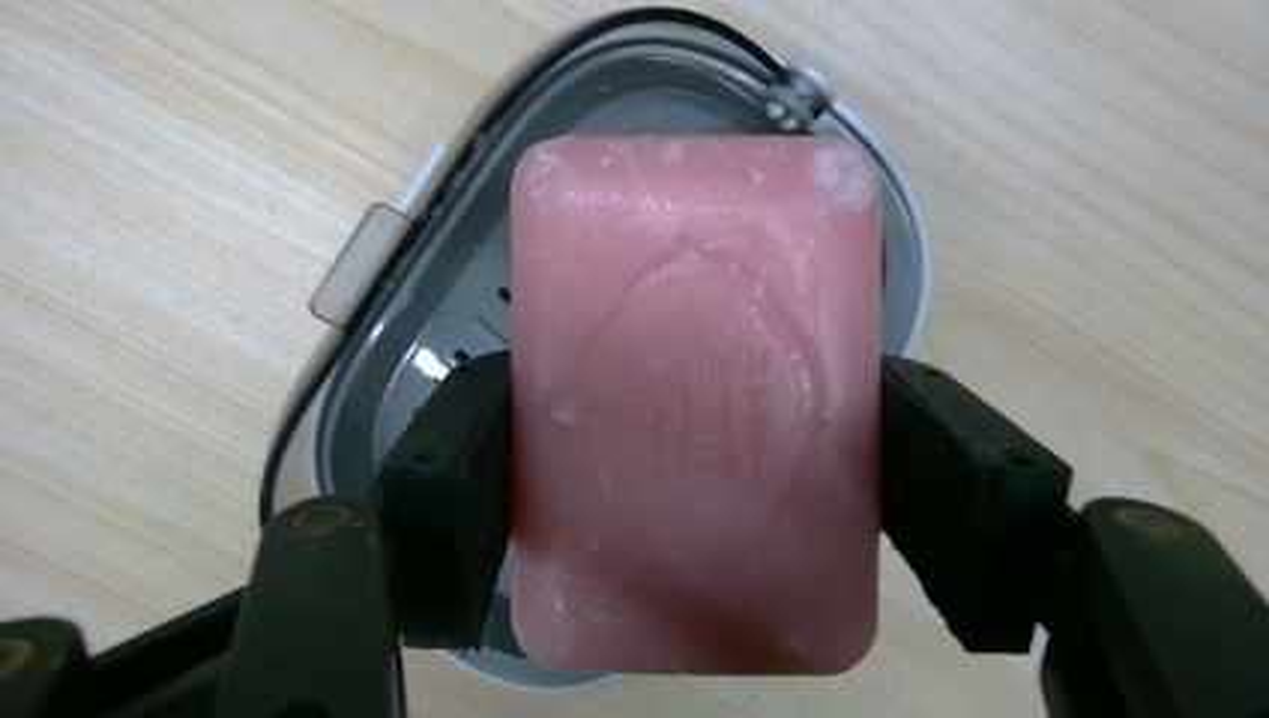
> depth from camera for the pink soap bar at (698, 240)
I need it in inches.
3.2 in
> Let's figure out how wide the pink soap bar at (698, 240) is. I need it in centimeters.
4.8 cm
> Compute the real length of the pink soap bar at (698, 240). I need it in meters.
0.070 m
